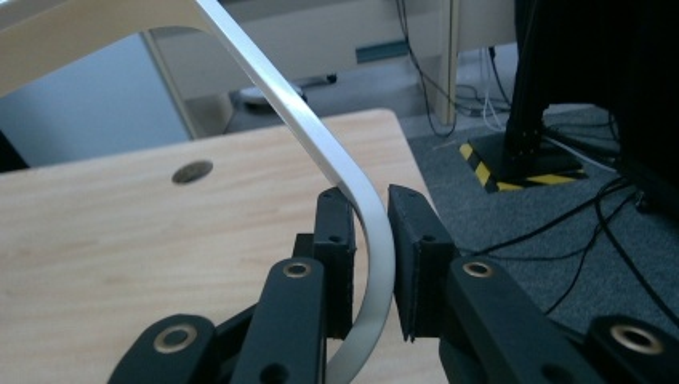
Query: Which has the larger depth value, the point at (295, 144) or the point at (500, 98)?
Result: the point at (500, 98)
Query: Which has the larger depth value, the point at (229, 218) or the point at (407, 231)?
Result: the point at (229, 218)
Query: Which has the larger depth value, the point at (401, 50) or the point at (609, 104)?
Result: the point at (401, 50)
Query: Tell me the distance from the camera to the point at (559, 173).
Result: 47.1 in
